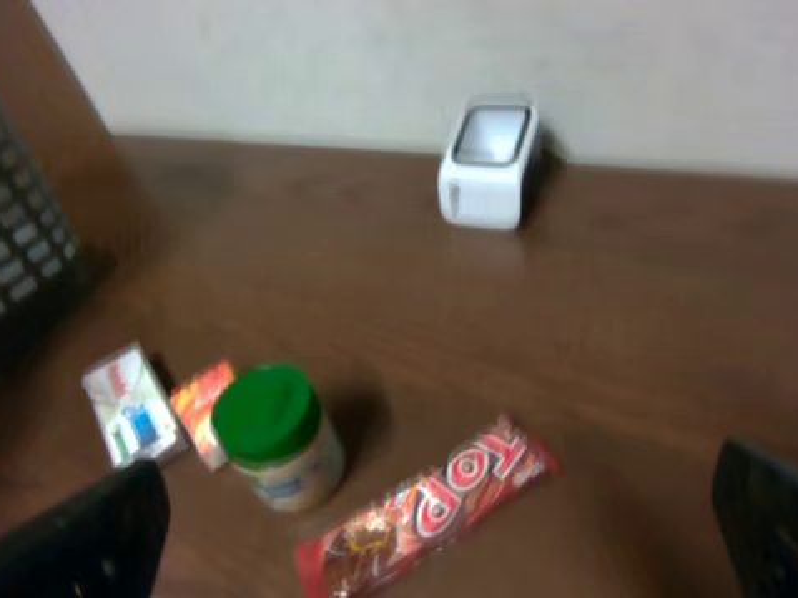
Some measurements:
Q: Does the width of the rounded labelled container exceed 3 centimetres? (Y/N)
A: Y
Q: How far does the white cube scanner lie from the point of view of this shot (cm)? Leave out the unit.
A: 51.7
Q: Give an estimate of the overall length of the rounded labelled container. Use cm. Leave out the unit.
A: 9.9
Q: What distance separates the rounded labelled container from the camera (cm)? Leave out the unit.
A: 31.7
